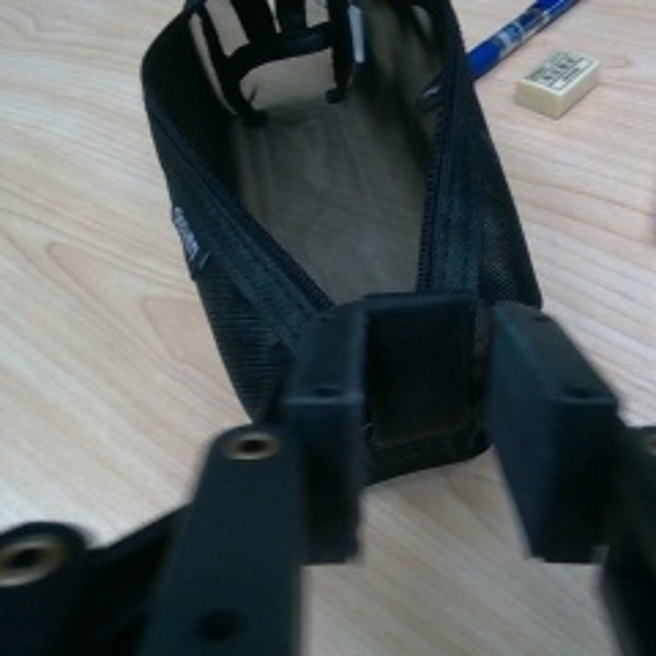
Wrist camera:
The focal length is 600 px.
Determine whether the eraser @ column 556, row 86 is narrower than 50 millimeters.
Yes
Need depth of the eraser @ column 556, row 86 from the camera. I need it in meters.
0.251 meters
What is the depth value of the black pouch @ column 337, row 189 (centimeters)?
24.3 centimeters
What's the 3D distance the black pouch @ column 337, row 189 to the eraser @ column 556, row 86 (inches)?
4.1 inches
